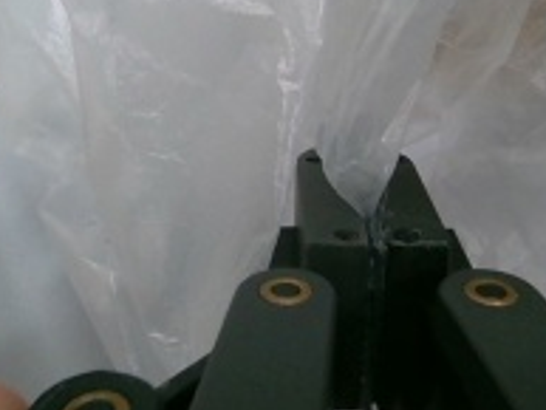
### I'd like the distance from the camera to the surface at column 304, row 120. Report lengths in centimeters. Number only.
10.6

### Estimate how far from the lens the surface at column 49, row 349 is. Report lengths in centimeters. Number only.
10.4

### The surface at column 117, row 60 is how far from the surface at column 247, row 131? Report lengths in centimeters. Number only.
2.9

